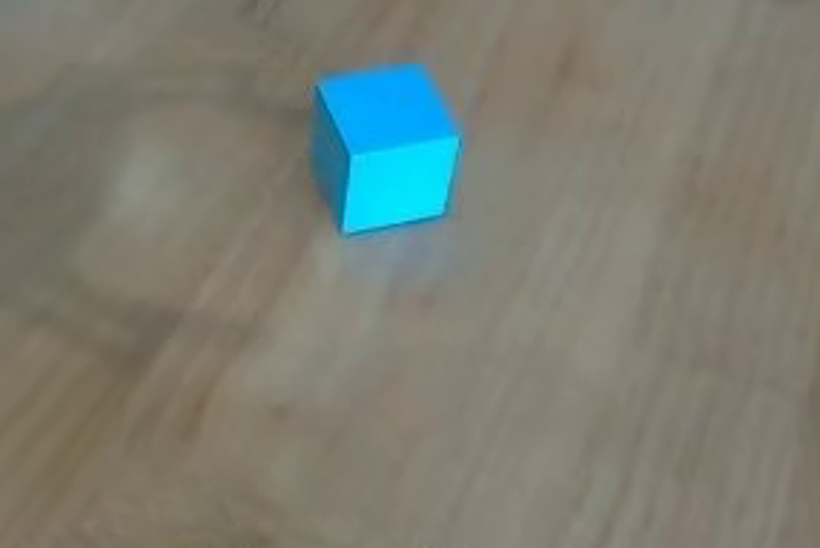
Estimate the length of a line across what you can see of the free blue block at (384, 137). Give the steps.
Actual size ≈ 4.2 cm
Edge pixels: (374, 69), (398, 222)
Size in the image = √((398 - 374)² + (222 - 69)²) = 155 px
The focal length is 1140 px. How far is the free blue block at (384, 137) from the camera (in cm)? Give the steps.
Depth = focal length × actual size / size in the image = 1140 × 4.2 / 155 = 30.9 cm
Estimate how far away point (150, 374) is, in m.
0.281
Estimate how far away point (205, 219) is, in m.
0.314
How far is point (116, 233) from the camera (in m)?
0.310
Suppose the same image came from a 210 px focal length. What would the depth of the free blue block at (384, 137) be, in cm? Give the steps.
Depth = focal length × actual size / size in the image = 210 × 4.2 / 155 = 5.7 cm
